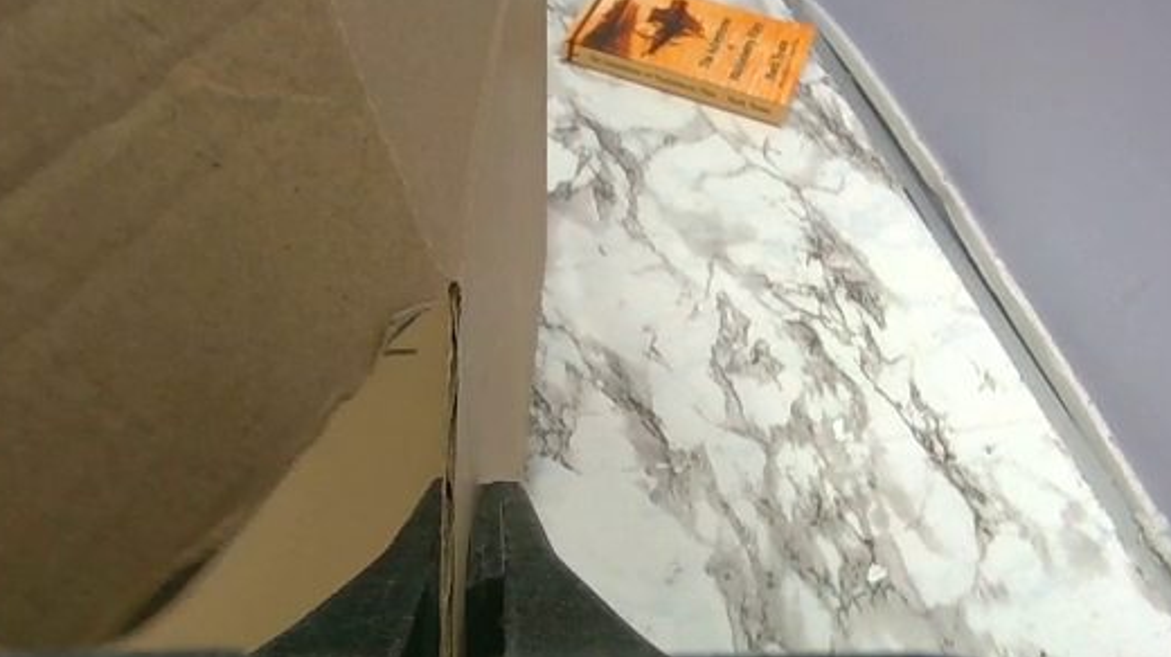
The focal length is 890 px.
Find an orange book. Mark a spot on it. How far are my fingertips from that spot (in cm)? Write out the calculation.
Where the fingertips would meet: at (474, 495), depth: about 14.9 cm
Orange book: at (669, 39), depth: about 67.8 cm
Forward = object depth - fingertip depth = 67.8 - 14.9 = 52.9 cm
Right of the fingertips: about 12.5 cm
Down from the fingertips: about -28.5 cm
Total distance = sqrt(forward^2 + right^2 + down^2) = sqrt(52.9^2 + 12.5^2 + (-28.5)^2) = 61.4 cm
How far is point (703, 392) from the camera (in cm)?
49.9
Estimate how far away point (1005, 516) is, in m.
0.467
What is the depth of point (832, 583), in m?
0.435
